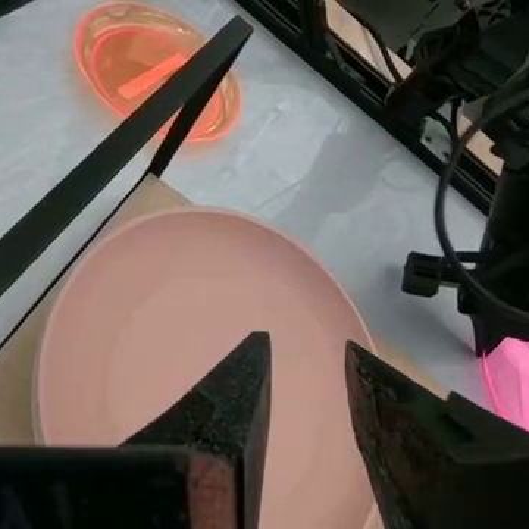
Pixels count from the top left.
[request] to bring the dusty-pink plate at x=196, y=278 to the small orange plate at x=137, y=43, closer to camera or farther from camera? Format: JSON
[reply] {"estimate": "farther"}
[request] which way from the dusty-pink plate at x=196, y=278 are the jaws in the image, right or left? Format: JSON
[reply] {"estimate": "right"}
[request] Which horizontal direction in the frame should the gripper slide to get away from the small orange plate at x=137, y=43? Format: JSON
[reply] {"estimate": "right"}
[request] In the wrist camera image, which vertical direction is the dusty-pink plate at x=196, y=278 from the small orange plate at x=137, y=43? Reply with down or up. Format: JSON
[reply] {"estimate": "down"}
